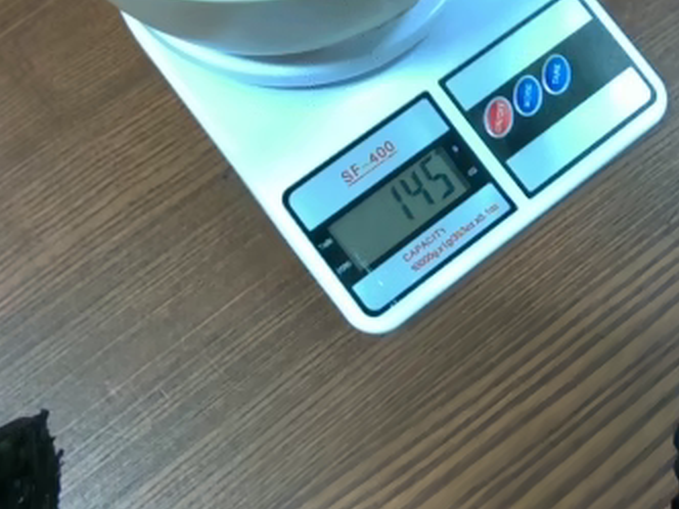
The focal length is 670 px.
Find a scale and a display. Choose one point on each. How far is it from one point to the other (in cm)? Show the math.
Scale: pixel (410, 137), depth ≈ 24.5 cm
Display: pixel (424, 191), depth ≈ 24.2 cm
Gap in the image plane ≈ 2.0 cm
Depth gap = 24.5 - 24.2 = 0.3 cm
Straight-line distance = √(gap in the image plane² + depth gap²) = √(2.0² + 0.3²) = 2.0 cm
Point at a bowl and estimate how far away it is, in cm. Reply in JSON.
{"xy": [279, 21], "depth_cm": 18.0}
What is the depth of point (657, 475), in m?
0.240
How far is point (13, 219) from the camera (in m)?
0.257
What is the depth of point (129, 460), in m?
0.237
